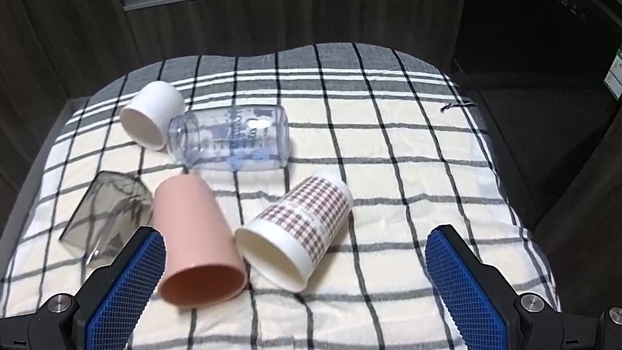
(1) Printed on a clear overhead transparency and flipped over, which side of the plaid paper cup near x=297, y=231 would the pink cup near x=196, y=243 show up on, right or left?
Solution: Right
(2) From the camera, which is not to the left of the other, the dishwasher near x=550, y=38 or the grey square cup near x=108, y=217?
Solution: The dishwasher
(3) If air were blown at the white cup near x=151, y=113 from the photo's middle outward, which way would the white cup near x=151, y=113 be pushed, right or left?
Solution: Left
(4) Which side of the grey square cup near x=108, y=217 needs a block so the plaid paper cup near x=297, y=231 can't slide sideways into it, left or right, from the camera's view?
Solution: Right
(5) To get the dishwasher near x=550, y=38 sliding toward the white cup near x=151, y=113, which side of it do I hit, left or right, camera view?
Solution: Right
